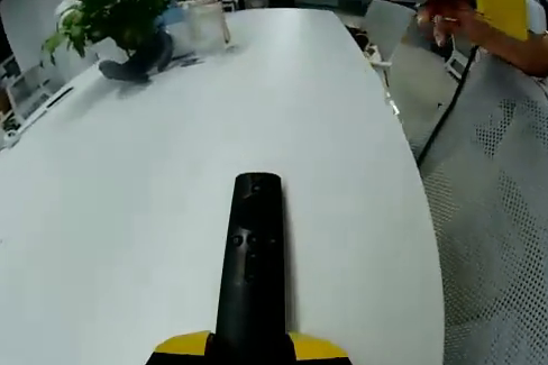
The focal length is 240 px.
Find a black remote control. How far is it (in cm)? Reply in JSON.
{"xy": [248, 341], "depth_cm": 10.9}
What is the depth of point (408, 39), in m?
2.732
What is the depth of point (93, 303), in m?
0.152
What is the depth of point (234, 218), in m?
0.161
